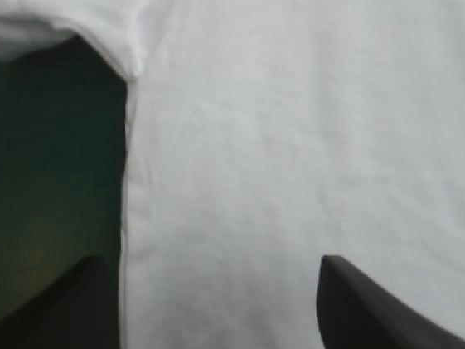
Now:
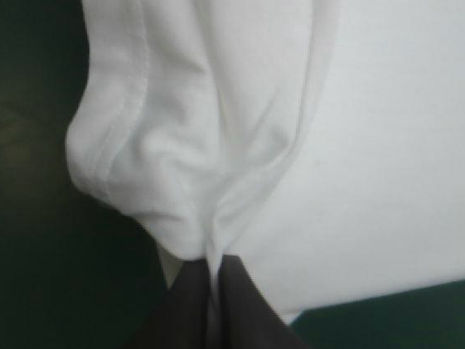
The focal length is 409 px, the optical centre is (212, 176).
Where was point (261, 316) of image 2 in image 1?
on the gripper
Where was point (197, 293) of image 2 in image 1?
on the gripper
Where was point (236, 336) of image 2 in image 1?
on the gripper
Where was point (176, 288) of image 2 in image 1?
on the gripper
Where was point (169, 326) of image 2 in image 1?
on the gripper
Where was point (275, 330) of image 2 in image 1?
on the gripper
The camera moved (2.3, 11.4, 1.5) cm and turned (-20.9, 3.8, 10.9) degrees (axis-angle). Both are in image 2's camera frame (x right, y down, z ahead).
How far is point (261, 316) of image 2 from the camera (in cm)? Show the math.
Same point in image 1: it moves with the camera, so can't triangulate
Estimated depth ≈ 8.4 cm
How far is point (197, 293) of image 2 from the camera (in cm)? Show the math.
Same point in image 1: it moves with the camera, so can't triangulate
Estimated depth ≈ 9.3 cm
